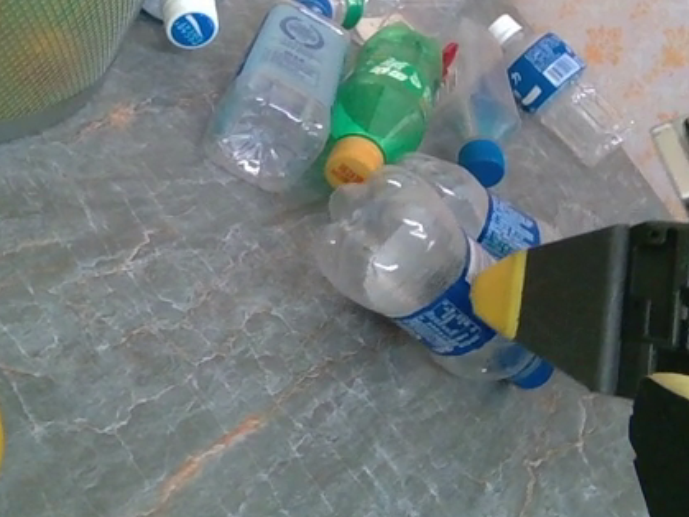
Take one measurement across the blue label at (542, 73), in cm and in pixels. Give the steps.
Actual size ~ 4.7 cm
Endpoints: (523, 52), (558, 91)
Apparent size = sqrt((558 - 523)**2 + (91 - 52)**2) = 52 px
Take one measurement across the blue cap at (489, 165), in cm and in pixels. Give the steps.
Actual size ~ 3.3 cm
Endpoints: (466, 143), (502, 177)
Apparent size = sqrt((502 - 466)**2 + (177 - 143)**2) = 50 px
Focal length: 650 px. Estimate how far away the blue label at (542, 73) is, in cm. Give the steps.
Depth = focal length * actual size / apparent size = 650 * 4.7 / 52 = 58.8 cm
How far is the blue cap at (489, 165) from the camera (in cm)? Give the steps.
Depth = focal length * actual size / apparent size = 650 * 3.3 / 50 = 42.9 cm
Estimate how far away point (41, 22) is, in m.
0.246
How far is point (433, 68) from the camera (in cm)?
42.9
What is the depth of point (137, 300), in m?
0.274
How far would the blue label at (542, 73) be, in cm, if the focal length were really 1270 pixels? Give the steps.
Depth = focal length * actual size / apparent size = 1270 * 4.7 / 52 = 114.8 cm
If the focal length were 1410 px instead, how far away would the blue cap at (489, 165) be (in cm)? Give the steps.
Depth = focal length * actual size / apparent size = 1410 * 3.3 / 50 = 93.1 cm
